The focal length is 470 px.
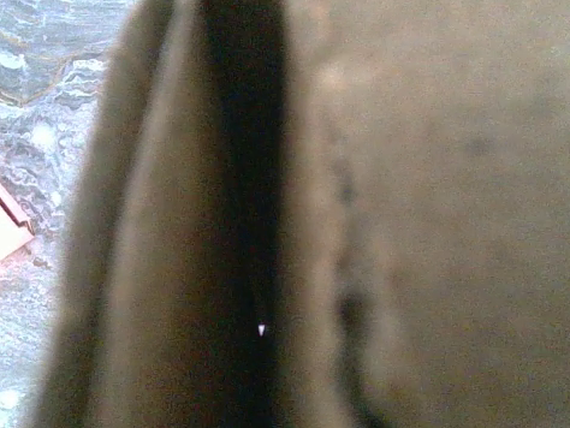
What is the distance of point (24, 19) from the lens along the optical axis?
0.348 meters

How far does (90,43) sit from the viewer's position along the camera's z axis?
1.162 ft

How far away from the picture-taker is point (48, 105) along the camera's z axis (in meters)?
0.329

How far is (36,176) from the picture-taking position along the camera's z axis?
1.017 feet

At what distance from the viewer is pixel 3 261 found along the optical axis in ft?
0.938

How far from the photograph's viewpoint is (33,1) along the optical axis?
0.355 m

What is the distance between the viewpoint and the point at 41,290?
0.287 meters

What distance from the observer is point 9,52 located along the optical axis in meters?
0.336

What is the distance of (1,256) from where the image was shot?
282 millimetres
